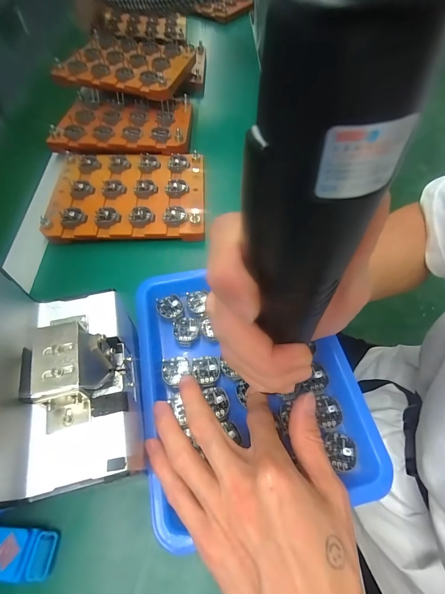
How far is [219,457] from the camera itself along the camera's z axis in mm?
175

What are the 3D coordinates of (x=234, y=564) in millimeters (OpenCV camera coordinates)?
(6, 144, 156)

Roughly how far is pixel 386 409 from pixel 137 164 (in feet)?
1.571

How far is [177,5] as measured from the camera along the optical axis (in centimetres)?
46.4

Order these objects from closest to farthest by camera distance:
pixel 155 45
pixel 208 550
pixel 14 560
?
pixel 208 550 → pixel 14 560 → pixel 155 45

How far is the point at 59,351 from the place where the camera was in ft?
0.557

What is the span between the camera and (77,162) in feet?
1.294

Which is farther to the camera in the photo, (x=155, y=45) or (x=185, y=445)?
(x=155, y=45)

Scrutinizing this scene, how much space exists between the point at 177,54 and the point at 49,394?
0.581 metres

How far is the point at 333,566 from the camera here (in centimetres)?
14.7

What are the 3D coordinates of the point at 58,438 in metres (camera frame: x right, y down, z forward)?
(-0.093, 0.080, 0.164)

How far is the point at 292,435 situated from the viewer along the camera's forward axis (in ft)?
0.653

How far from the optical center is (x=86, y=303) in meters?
0.212

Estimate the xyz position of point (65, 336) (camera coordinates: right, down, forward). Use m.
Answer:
(-0.094, 0.023, 0.174)

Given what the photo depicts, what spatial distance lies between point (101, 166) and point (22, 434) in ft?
1.137

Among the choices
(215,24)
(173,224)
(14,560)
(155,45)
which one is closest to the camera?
(14,560)

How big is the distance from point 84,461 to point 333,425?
181 millimetres

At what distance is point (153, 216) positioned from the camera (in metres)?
0.347

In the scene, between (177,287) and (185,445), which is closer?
(185,445)

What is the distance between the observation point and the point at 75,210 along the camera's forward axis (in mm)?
346

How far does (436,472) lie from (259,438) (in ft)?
0.634

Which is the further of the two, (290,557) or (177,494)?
(177,494)

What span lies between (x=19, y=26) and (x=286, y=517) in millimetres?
2207
